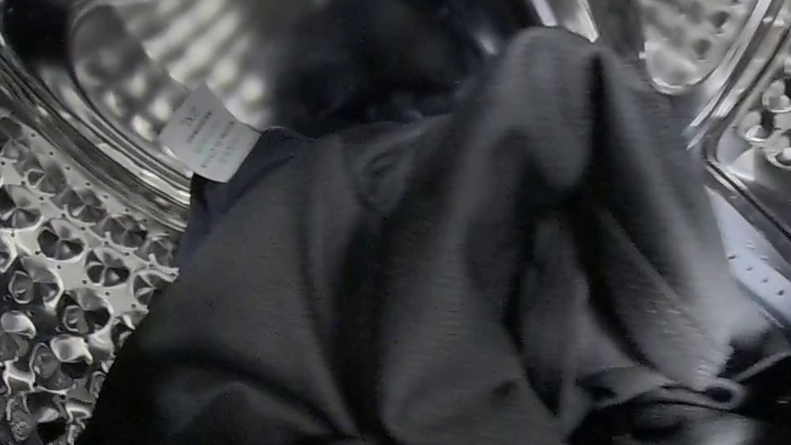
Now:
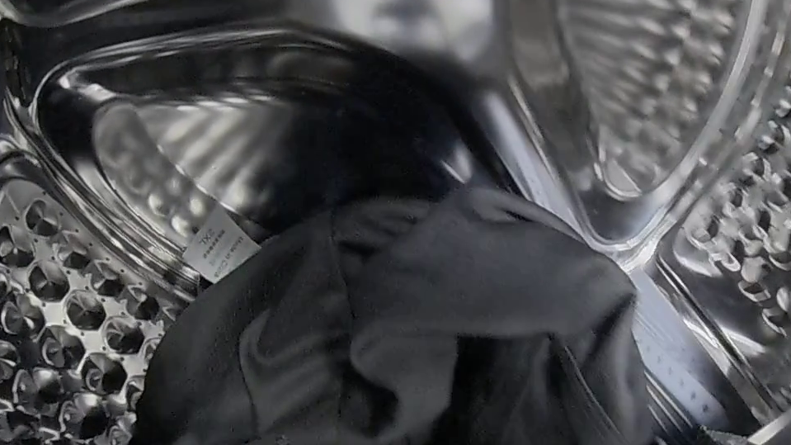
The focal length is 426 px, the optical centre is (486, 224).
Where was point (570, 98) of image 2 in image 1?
out of view
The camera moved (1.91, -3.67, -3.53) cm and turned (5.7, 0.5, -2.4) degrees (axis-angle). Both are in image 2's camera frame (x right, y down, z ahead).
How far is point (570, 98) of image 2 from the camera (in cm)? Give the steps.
In image 1: out of view, so can't triangulate
Depth by eye ≈ 23.4 cm
